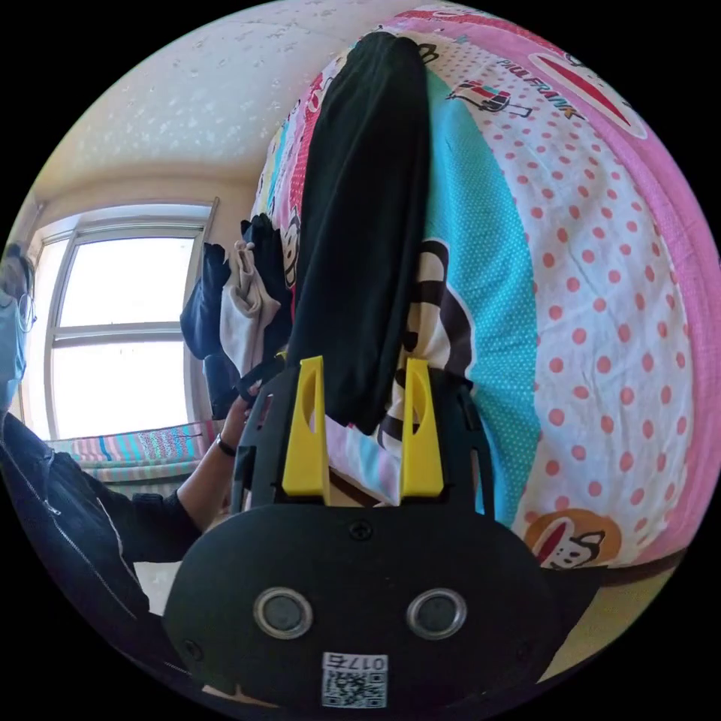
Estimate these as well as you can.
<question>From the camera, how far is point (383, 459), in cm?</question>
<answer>16.1 cm</answer>
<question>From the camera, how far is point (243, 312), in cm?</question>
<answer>31.1 cm</answer>
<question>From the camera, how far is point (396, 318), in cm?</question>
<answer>14.5 cm</answer>
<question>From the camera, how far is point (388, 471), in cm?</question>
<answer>15.6 cm</answer>
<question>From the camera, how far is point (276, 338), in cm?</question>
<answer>37.2 cm</answer>
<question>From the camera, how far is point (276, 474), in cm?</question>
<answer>6.4 cm</answer>
